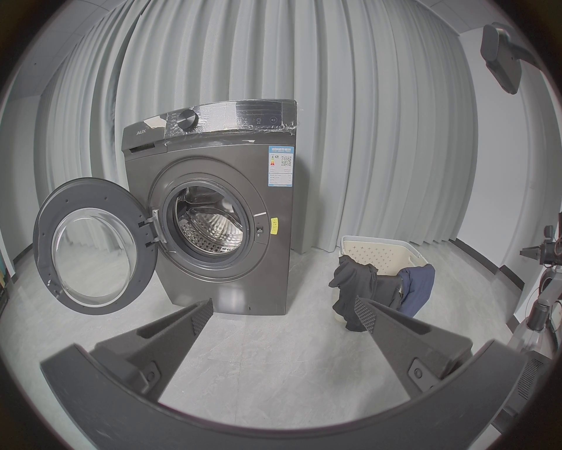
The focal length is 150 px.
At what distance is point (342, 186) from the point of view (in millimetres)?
955

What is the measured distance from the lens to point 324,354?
485mm

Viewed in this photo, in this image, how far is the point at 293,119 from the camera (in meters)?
0.339

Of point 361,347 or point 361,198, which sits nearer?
point 361,347

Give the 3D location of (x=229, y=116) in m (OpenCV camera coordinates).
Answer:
(-0.135, -0.280, 0.333)

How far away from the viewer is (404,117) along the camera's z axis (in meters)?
0.794

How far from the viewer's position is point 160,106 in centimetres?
66.5

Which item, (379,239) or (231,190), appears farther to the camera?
(379,239)

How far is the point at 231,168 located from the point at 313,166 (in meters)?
0.640

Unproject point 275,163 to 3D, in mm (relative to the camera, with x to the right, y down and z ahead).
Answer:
(-15, -164, 389)

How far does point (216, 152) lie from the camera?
371mm

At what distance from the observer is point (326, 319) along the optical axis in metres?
0.644

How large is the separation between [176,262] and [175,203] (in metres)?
0.236

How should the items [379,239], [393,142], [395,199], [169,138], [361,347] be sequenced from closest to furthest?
[169,138]
[361,347]
[379,239]
[393,142]
[395,199]

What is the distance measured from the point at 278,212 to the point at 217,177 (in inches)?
8.15

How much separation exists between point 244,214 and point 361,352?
722 mm

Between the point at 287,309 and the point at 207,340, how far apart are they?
1.316ft

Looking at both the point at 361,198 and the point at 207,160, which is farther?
the point at 361,198

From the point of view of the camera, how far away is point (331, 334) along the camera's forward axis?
22.38 inches

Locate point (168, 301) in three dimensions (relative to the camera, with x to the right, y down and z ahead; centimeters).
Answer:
(-61.9, 42.2, 66.3)

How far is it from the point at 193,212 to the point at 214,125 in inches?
22.11

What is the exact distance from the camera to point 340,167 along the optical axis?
921 millimetres

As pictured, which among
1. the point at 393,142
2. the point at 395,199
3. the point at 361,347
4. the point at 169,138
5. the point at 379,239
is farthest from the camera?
the point at 395,199
